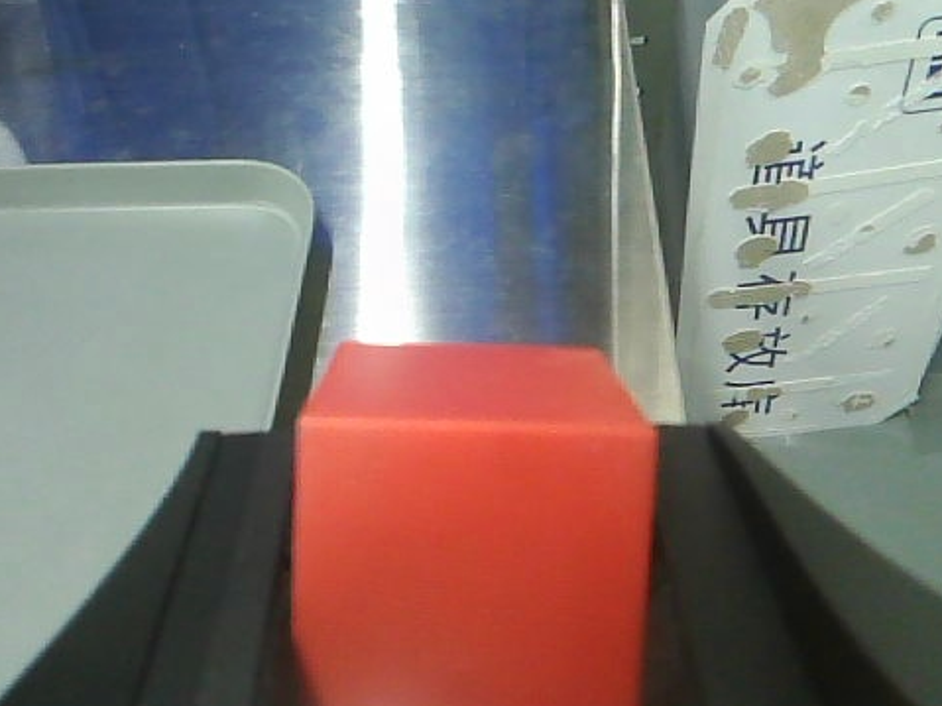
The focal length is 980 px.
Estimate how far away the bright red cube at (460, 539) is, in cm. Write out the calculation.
Real size ≈ 3.3 cm
Edge pixels: (294, 538), (654, 542)
Apparent size = √((654 - 294)² + (542 - 538)²) = 360 px
Distance = focal length × real size / apparent size = 980 × 3.3 / 360 = 9.0 cm
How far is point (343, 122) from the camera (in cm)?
42.3
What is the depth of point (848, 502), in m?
1.131
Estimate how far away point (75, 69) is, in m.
0.468
